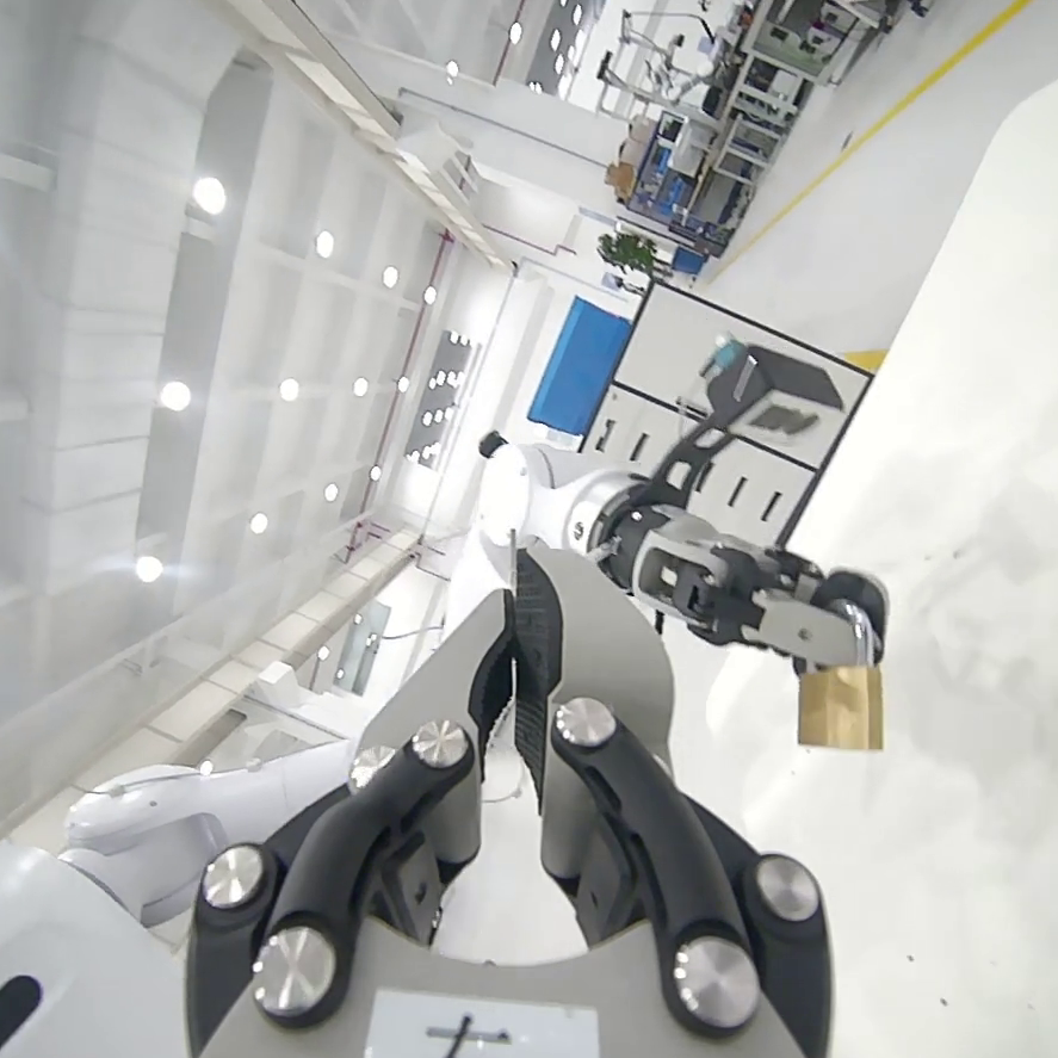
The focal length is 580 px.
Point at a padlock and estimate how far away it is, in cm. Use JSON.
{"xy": [841, 705], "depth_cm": 22.6}
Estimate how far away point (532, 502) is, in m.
0.386
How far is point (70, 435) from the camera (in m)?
3.229
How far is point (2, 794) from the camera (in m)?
3.668
